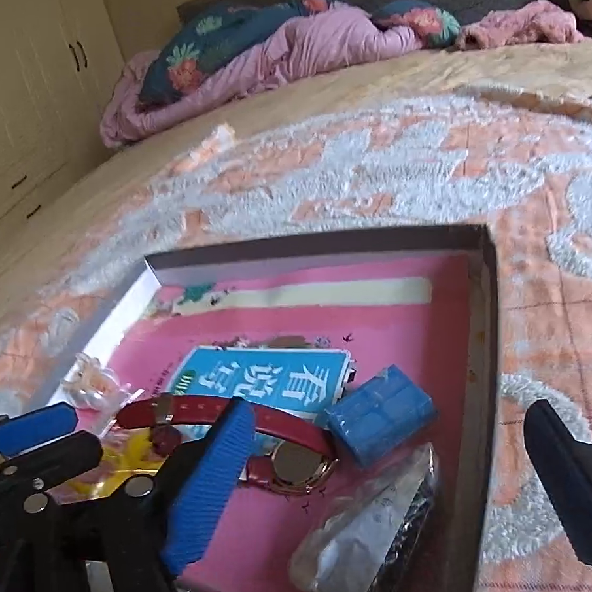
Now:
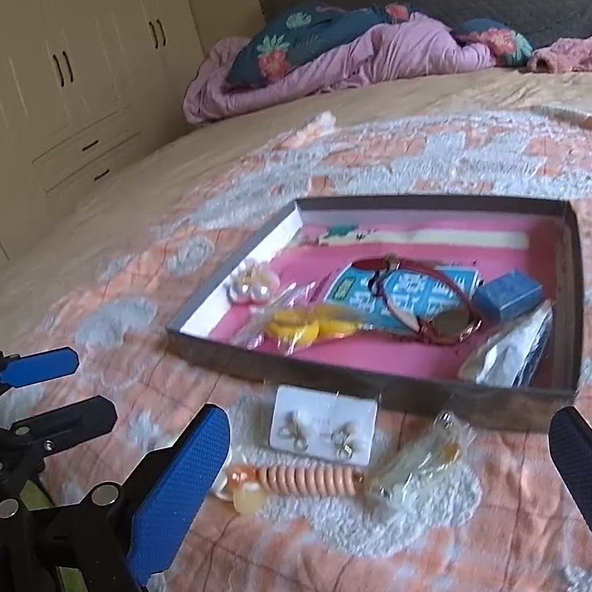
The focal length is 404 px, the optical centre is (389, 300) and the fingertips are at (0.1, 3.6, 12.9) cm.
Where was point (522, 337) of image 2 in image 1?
[377, 528]
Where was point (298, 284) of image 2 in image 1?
[132, 386]
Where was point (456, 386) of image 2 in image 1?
out of view
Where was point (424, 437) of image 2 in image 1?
out of view
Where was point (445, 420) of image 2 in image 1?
out of view
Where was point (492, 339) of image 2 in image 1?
[338, 519]
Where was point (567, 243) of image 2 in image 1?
[485, 291]
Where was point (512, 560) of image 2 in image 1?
out of view
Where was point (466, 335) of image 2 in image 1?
[318, 480]
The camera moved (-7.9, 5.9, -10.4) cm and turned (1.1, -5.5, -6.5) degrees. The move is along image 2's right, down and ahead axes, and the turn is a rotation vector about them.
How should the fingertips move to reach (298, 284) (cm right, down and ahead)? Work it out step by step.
Same point in image 1: (132, 386)
Lens distortion: too large to triangulate
Estimated depth ≈ 36.6 cm
Right of the camera ≈ -8.4 cm
Down from the camera ≈ -1.4 cm
From the fingertips = (right, down, depth) - fingertips = (-8.4, -1.4, 36.6) - (0.1, 3.6, 12.9) = (-8.5, -5.0, 23.7) cm
Between the fingers? no
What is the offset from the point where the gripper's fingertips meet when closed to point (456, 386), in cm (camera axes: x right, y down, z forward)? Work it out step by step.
Same point in image 1: out of view, so can't triangulate
Estimated depth ≈ 20.8 cm
Right of the camera ≈ 3.5 cm
Down from the camera ≈ 4.6 cm
From the fingertips = (right, down, depth) - fingertips = (3.5, 4.6, 20.8) - (0.1, 3.6, 12.9) = (3.4, 1.0, 7.9) cm
Between the fingers? no
